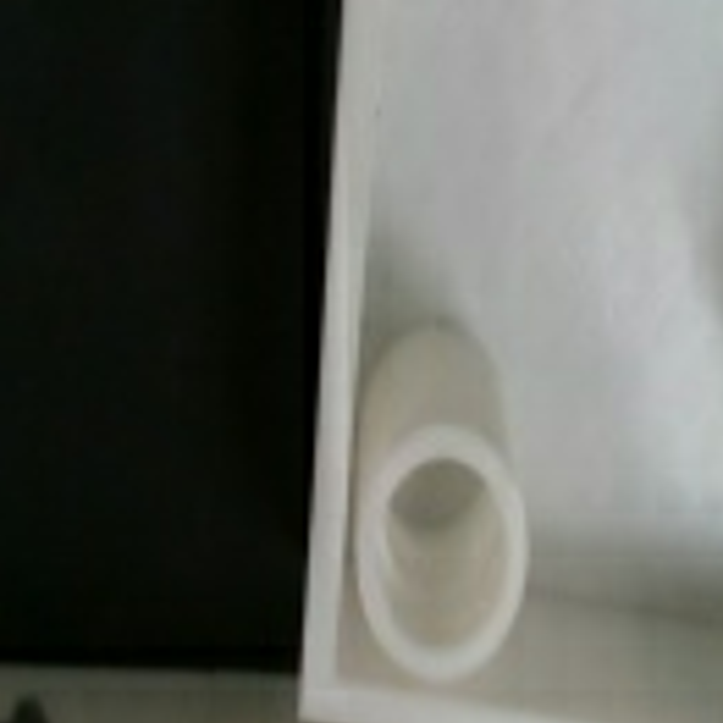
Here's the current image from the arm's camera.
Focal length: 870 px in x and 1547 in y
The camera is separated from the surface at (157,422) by 0.195m.
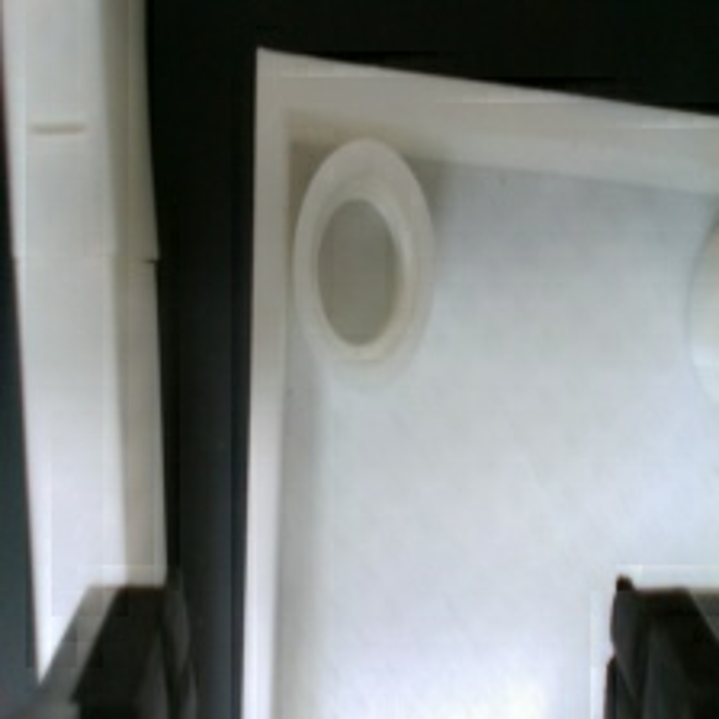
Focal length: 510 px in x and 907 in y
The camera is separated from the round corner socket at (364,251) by 0.132m.
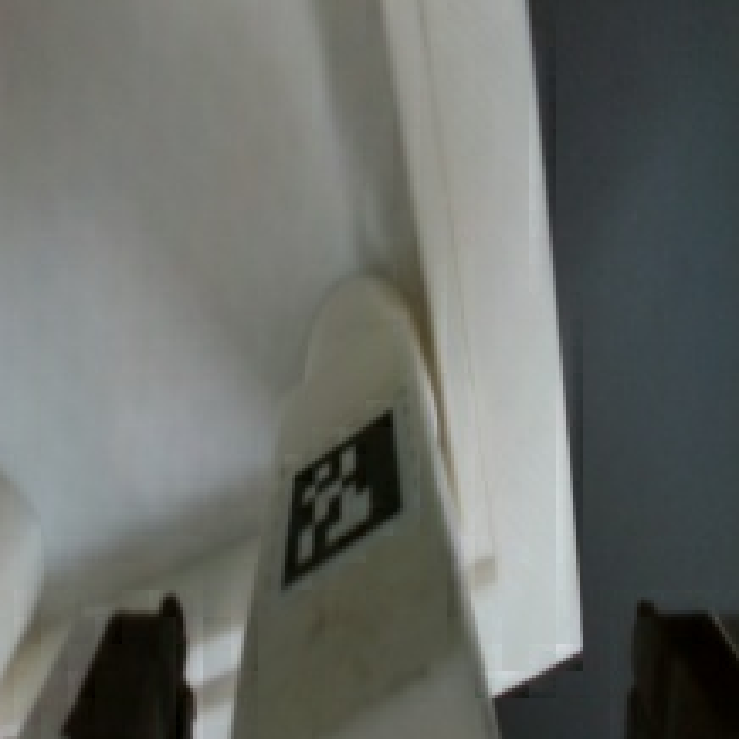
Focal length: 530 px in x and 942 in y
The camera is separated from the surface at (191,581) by 0.160m.
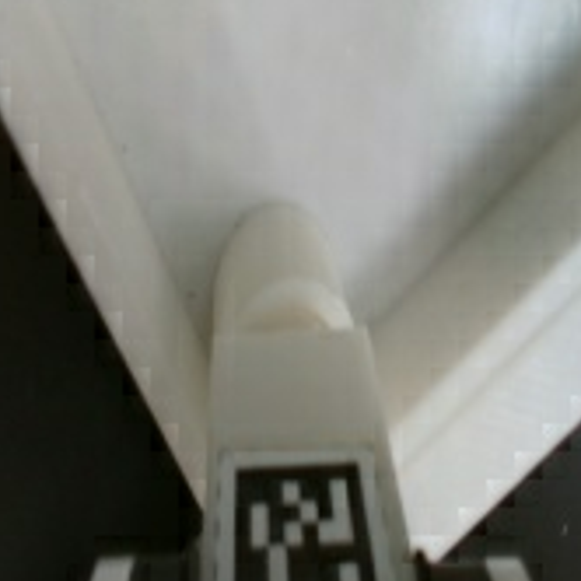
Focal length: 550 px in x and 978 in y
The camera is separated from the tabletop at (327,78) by 0.133m.
